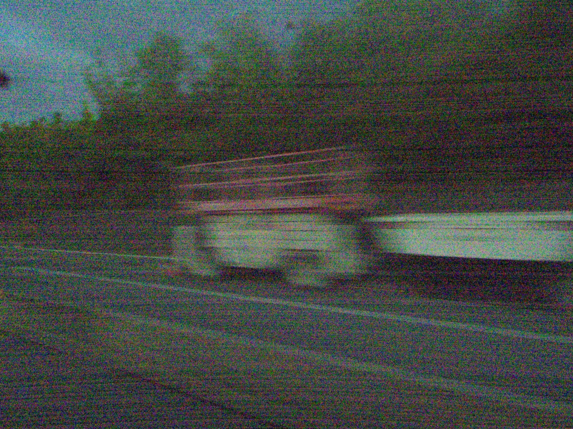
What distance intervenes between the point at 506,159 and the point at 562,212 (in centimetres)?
377

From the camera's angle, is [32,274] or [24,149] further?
[24,149]

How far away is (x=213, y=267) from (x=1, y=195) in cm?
2435

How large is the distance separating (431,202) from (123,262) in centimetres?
1045

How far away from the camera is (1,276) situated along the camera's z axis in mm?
9483

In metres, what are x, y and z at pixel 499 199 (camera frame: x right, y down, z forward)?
(4.86, -0.33, 8.36)

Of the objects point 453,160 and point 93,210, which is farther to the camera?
point 93,210

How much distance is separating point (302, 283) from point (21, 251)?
52.5 ft

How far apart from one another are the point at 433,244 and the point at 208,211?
552 cm

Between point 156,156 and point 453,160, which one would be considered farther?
point 156,156

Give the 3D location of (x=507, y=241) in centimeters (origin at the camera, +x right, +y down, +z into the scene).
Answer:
(378, 46, 625)

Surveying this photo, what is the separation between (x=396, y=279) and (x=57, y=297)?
751 centimetres

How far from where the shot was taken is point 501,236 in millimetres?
6294

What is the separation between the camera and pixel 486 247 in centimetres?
643

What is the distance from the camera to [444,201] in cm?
893

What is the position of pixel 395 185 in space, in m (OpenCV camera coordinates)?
(3.44, -0.89, 11.44)

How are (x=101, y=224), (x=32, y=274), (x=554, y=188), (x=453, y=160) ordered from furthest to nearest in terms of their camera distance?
(x=101, y=224), (x=453, y=160), (x=32, y=274), (x=554, y=188)

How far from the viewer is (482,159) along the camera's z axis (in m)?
10.7

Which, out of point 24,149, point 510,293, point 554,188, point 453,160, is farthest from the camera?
point 24,149

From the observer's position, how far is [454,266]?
22.1ft

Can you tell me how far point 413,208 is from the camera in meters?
9.30

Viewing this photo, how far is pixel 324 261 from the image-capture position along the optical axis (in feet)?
25.0

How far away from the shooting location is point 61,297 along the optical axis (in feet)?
22.5
